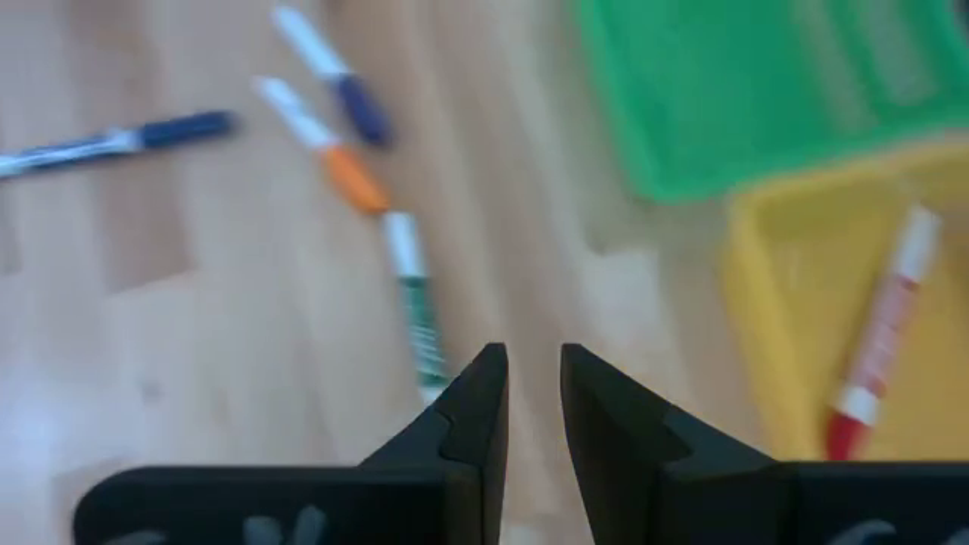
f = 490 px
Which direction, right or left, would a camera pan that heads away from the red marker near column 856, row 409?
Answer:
left
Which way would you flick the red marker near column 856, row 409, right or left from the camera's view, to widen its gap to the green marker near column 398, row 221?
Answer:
right
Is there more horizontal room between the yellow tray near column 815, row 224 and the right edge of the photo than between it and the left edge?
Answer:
no
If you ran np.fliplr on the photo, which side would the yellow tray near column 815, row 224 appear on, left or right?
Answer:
left
